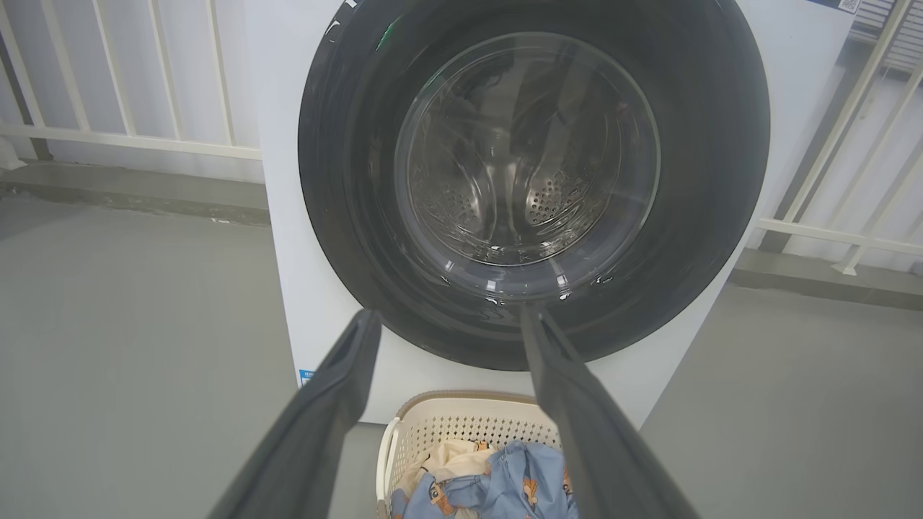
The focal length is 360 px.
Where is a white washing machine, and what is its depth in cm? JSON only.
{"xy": [523, 146], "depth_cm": 41.7}
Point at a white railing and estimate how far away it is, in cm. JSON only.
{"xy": [232, 152], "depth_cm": 116.5}
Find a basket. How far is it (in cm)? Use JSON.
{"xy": [495, 419], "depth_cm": 55.2}
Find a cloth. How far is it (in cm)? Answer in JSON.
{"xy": [520, 489], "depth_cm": 46.0}
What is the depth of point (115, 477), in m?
0.487
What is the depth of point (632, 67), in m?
0.332
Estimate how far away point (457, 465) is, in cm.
52.1
